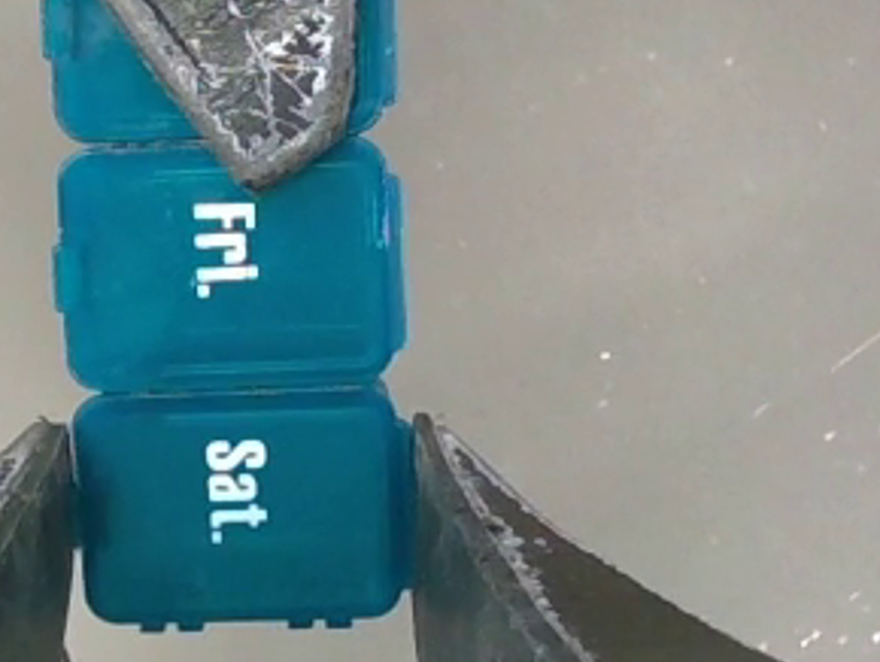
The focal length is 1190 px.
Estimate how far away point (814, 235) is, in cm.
40.5
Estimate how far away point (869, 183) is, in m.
0.41
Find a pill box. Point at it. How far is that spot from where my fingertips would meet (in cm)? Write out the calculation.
Where the fingertips would meet: at (246, 448), depth ≈ 14.9 cm
Pill box: at (232, 505), depth ≈ 14.1 cm
Ahead = object depth − fingertip depth = 14.1 − 14.9 = -0.8 cm
Right of the fingertips ≈ -0.1 cm
Down from the fingertips ≈ 0.6 cm
Total distance = √(ahead² + right² + down²) = √((-0.8)² + (-0.1)² + 0.6²) = 1.0 cm
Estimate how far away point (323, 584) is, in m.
0.14
